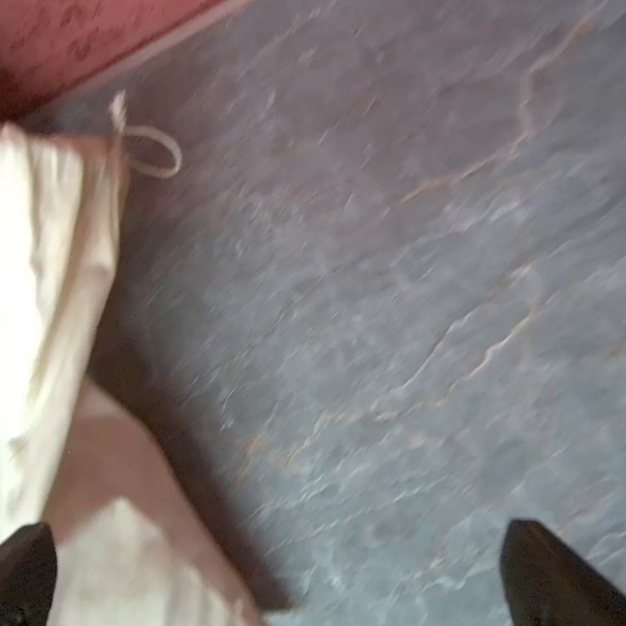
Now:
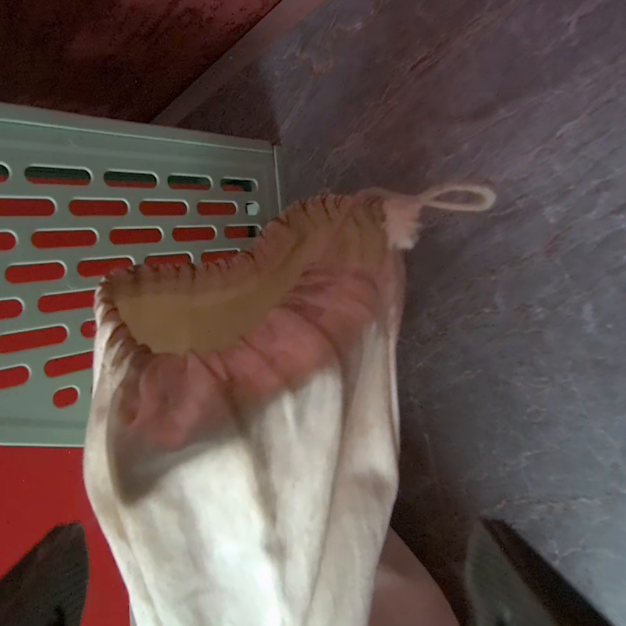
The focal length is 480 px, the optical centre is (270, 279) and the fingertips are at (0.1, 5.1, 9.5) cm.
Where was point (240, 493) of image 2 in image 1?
[23, 210]
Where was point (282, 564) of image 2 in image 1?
[39, 280]
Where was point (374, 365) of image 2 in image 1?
[104, 195]
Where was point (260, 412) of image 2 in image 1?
[39, 150]
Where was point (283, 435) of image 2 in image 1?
[49, 180]
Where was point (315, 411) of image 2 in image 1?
[67, 175]
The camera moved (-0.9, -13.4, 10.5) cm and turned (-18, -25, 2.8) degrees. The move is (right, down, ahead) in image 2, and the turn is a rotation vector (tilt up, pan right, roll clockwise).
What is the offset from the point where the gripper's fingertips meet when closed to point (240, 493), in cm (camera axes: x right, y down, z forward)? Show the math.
In image 1: (23, 210)
Lens distortion: small
With the camera's turn undone = (23, 210) rotated by (18, 25, -2.8) degrees = (235, 67)
Shift in y = 67 − 493 = -426 px
Pixels from centre = 67 − 279 = -212 px
Depth = (focal length × move down − pixels from centre × move ahead) ÷ shift = (480 × (-13.4) − (-212) × 10.5) ÷ (-426) = (-6432 − (-2226)) ÷ (-426) = -4206 ÷ (-426) = 9.9 cm
Right of the camera ≈ -0.6 cm
Down from the camera ≈ 4.1 cm
From the fingertips = (right, down, depth) − fingertips = (-0.6, 4.1, 9.9) − (0.1, 5.1, 9.5) = (-0.7, -1.0, 0.4) cm
Between the fingers? maybe
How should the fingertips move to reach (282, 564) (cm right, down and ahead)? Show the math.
In image 1: (39, 280)
Lens distortion: small
With the camera's turn undone = (39, 280) rotated by (18, 25, -2.8) degrees = (257, 136)
Shift in y = 136 − 564 = -428 px
Pixels from centre = 136 − 279 = -143 px
Depth = (focal length × move down − pixels from centre × move ahead) ÷ shift = (480 × (-13.4) − (-143) × 10.5) ÷ (-428) = (-6432 − (-1501.5)) ÷ (-428) = -4930.5 ÷ (-428) = 11.5 cm
Right of the camera ≈ 0.3 cm
Down from the camera ≈ 6.4 cm
From the fingertips = (right, down, depth) − fingertips = (0.3, 6.4, 11.5) − (0.1, 5.1, 9.5) = (0.2, 1.3, 2.0) cm
Between the fingers? no
